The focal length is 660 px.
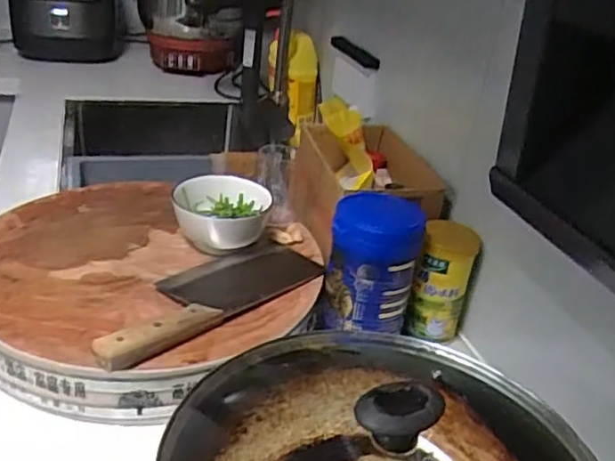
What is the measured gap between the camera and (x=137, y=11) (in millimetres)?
2203

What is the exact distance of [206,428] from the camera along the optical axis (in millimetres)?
562

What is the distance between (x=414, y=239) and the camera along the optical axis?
71.9cm

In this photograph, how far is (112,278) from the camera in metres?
0.773

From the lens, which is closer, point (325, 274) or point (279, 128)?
point (325, 274)

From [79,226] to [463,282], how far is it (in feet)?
1.677

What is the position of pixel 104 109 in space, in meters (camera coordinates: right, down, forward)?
(-0.547, -0.325, 1.763)

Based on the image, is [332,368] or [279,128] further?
[279,128]

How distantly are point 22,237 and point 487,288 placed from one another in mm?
605

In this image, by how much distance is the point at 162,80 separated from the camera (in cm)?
200.1

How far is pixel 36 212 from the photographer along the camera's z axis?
0.892 m

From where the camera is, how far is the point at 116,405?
0.647 m

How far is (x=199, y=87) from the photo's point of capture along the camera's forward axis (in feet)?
6.369

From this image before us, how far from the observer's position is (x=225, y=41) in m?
1.977

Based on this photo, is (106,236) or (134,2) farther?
(134,2)

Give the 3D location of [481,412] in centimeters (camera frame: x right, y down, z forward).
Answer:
(14.2, 14.8, 53.4)

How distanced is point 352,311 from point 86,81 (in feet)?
5.524

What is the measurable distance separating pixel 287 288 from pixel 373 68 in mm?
549

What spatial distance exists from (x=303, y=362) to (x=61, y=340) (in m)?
0.266

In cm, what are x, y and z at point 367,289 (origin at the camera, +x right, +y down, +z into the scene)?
(6.8, 6.8, 75.1)

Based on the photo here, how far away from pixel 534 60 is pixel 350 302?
0.335 meters

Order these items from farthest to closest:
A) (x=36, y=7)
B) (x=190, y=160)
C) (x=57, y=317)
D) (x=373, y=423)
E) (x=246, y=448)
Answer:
1. (x=36, y=7)
2. (x=190, y=160)
3. (x=57, y=317)
4. (x=246, y=448)
5. (x=373, y=423)

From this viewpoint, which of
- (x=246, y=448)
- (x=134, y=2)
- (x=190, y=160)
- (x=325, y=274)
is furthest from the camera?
(x=134, y=2)
